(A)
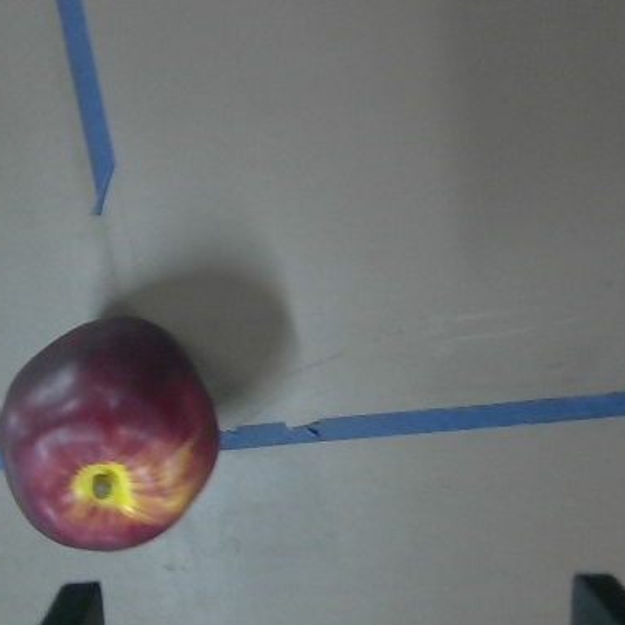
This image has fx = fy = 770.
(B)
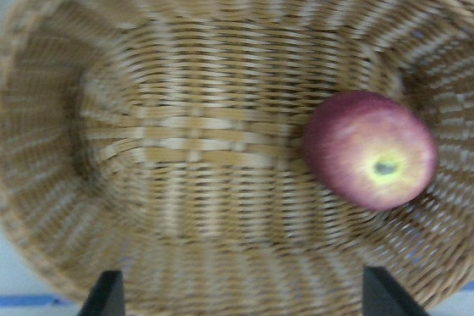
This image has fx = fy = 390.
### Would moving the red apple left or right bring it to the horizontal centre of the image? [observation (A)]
Right.

